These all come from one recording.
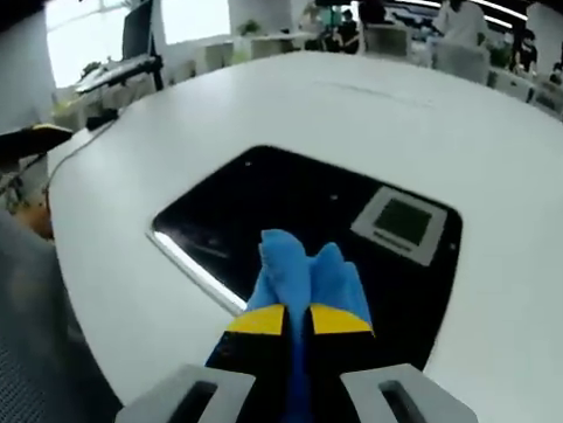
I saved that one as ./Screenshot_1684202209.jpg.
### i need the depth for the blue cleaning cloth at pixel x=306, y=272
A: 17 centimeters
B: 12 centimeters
B

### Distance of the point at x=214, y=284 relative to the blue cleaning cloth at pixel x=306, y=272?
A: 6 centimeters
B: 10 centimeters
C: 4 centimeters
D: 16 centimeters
A

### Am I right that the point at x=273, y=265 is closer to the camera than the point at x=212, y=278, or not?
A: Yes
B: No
A

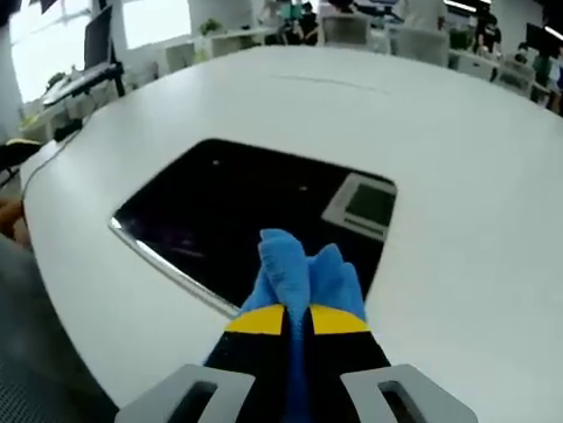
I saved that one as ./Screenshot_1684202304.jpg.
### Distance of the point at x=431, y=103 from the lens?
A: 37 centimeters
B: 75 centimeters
A

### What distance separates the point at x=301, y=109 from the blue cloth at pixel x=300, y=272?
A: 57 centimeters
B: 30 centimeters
B

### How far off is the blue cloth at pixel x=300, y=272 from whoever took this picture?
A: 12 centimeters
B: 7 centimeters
A

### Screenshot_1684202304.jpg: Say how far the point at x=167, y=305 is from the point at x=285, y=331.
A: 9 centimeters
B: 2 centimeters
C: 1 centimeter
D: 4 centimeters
A

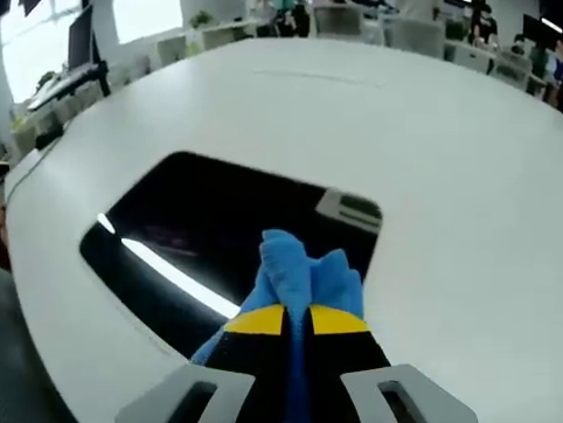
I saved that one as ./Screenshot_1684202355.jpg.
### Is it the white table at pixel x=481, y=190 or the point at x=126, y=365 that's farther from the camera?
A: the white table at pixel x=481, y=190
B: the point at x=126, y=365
A

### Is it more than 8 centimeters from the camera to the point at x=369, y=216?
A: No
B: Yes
B

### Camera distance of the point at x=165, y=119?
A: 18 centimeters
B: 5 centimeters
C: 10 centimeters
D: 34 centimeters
D

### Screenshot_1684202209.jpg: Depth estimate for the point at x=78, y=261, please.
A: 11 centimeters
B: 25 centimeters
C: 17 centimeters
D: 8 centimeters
C

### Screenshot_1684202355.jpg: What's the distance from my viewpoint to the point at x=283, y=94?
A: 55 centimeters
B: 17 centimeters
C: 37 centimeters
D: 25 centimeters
C

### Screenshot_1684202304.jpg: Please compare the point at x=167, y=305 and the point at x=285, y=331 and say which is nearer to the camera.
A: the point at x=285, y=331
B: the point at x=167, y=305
A

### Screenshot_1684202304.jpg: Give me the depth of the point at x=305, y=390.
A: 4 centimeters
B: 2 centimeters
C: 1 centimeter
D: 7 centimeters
D

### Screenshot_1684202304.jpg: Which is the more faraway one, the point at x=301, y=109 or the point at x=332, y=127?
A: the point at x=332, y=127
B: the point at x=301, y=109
B

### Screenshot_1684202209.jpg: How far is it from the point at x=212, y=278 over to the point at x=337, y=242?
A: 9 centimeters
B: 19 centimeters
A

